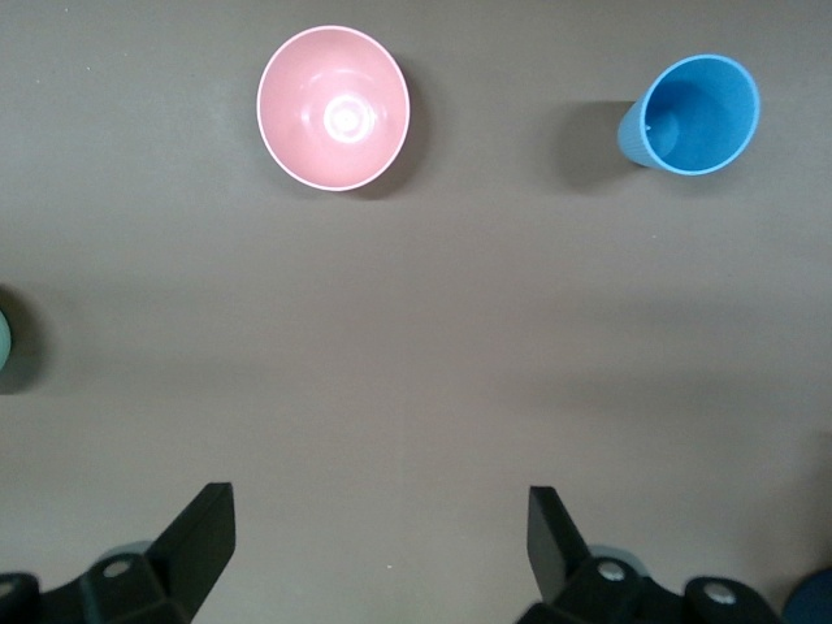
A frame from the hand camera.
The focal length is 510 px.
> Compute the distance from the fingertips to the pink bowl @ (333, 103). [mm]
410 millimetres
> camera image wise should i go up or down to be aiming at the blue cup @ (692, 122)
Up
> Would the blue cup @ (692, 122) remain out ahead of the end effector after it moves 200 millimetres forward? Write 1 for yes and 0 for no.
1
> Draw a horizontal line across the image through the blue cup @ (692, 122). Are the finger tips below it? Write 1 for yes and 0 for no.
1
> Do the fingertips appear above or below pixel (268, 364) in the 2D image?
Below
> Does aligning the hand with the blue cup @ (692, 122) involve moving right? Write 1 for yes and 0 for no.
1
